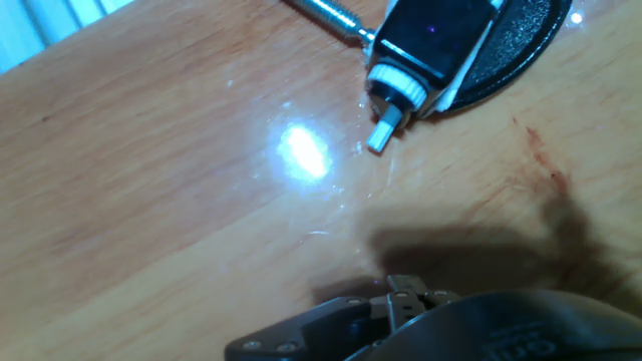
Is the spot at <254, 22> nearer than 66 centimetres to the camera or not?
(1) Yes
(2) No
1
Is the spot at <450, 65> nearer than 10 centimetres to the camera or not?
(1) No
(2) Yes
1
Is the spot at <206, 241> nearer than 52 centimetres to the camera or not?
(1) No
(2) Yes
2
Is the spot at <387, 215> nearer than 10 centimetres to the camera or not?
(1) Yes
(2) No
2
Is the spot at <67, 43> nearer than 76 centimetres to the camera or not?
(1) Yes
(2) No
1
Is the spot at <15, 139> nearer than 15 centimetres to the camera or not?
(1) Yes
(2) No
2
